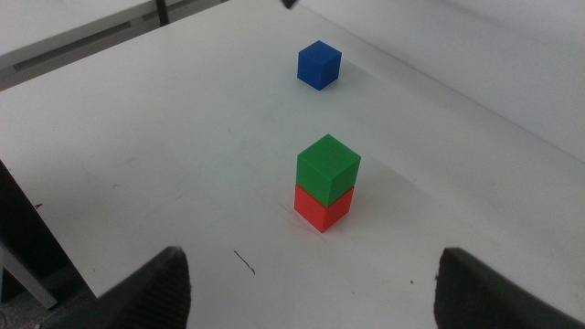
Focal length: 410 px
For alignment with the green cube seen at 326,168, what lateral step should the arm take? No need to be exact.
Right by 30 mm.
What's the distance from my viewpoint to the red cube seen at 322,207? No need to be exact.
About 472 mm.
Give the horizontal offset in the image from the fingertips to the red cube seen at 322,207. No need to be exact.
Right by 28 mm.
